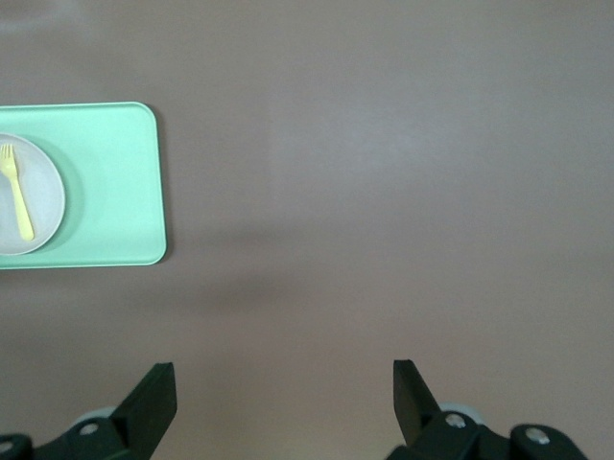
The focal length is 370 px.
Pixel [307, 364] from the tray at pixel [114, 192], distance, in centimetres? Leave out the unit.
44.0
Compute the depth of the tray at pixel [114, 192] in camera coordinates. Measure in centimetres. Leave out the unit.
61.1
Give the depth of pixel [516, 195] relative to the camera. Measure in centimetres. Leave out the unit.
59.8
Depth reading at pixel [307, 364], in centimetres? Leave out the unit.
65.2
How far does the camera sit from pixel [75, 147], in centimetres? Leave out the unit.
60.1
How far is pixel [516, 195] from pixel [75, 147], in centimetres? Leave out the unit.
72.3
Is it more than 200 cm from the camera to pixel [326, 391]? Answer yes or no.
no
